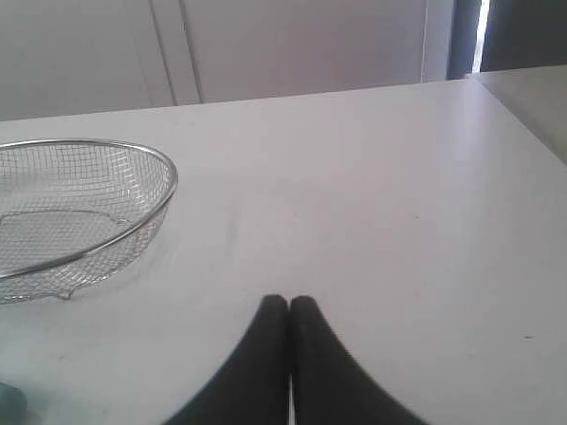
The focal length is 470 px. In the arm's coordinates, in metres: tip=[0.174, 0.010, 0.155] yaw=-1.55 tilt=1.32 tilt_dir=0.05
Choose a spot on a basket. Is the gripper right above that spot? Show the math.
Basket: at (74, 208)
Going straight down, the gripper lands: below the picture
Error right in the picture ≈ -0.228 m
Error up in the picture ≈ 0.312 m
Picture right, in the arm's axes = (cos(yaw), sin(yaw)) = (cos(-1.55), sin(-1.55)) = (0.021, -1.000)
Picture up, in the arm's axes = (-sin(yaw), cos(yaw)) = (1.000, 0.021)
Move = error right × picture right + error up × picture up = -0.228 × (0.021, -1.000) + 0.312 × (1.000, 0.021) = (0.307, 0.235) m
Goal = tip + move = (0.174, 0.010) + (0.307, 0.235) = (0.481, 0.245) m
Distance to move = √(0.307² + 0.235²) = 0.387 m
Lined up (within 0.02 m)? 0.387 ≥ 0.02, so no
